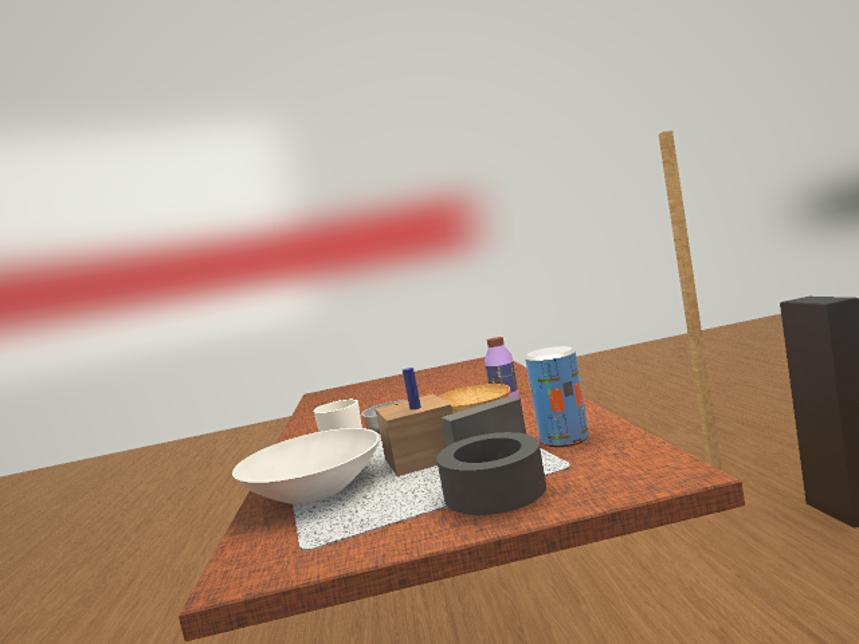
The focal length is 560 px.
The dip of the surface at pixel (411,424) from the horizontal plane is 90°.
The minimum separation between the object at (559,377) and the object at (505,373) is 22.2 centimeters.
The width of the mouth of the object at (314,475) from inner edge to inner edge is 18.3 centimeters.
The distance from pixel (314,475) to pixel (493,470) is 21.3 centimeters.
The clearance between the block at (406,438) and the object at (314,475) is 0.9 centimeters.
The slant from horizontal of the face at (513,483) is 90°.
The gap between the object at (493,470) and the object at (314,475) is 9.9 centimeters.
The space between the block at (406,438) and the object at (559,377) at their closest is 10.8 centimeters.
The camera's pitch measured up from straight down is 85°.
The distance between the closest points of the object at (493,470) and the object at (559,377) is 8.2 centimeters.
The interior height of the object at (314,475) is 4.4 centimeters.
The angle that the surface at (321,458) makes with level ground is 40°.
